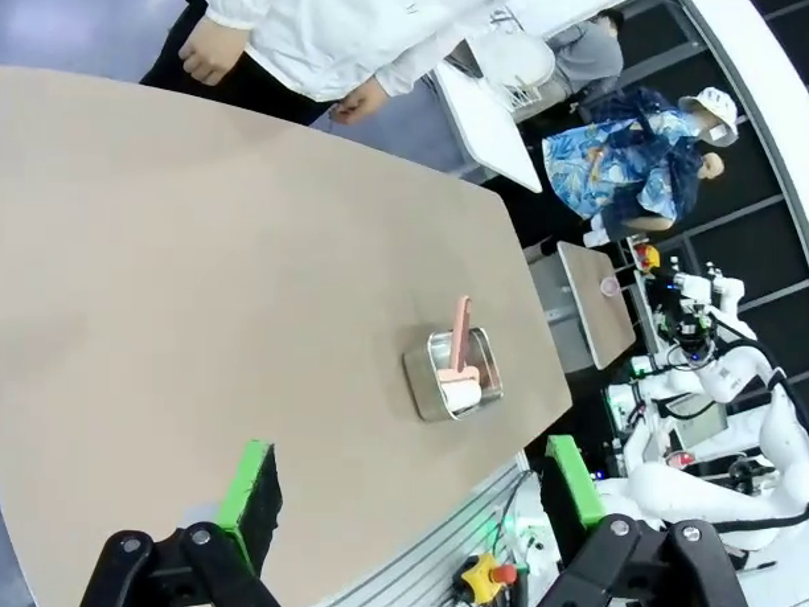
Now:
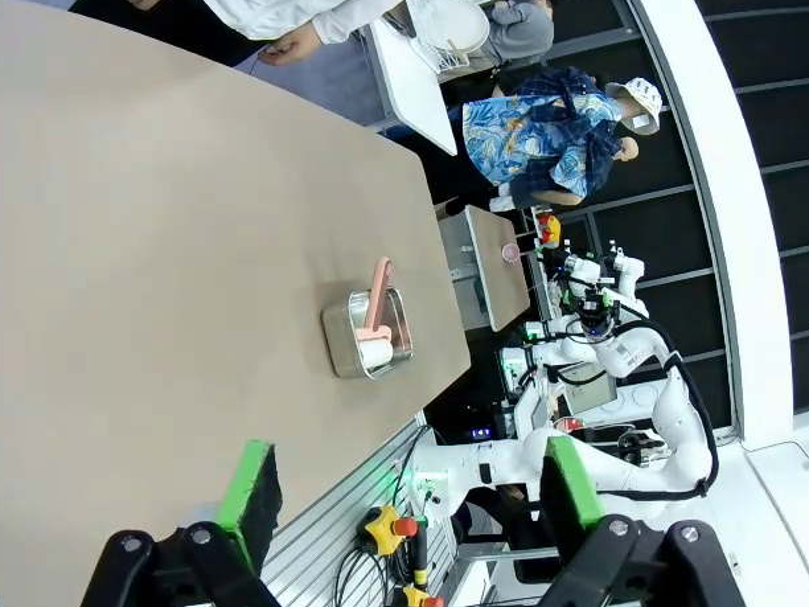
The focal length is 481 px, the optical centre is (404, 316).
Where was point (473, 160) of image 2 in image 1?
[560, 195]
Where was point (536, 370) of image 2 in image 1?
[644, 406]
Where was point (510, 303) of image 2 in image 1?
[614, 339]
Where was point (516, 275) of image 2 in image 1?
[617, 310]
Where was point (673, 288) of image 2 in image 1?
[775, 307]
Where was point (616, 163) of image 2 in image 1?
[703, 182]
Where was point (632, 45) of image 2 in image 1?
[700, 59]
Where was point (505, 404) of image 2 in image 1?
[616, 444]
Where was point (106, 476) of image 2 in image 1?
[170, 518]
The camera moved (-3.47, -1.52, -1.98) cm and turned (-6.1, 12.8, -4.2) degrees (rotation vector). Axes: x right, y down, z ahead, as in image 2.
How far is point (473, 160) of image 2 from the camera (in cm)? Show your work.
Same point in image 1: (560, 195)
Lens distortion: too large to triangulate
Depth ~ 193.8 cm
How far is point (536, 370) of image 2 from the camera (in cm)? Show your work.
Same point in image 1: (644, 406)
Lens distortion: too large to triangulate
Depth ~ 235.0 cm
